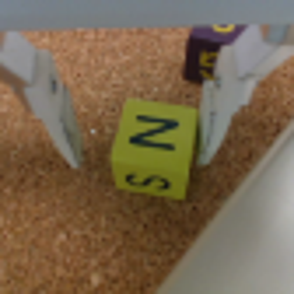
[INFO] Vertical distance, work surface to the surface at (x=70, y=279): 0 inches
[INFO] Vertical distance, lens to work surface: 7 inches
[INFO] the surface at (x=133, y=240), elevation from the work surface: 0 inches
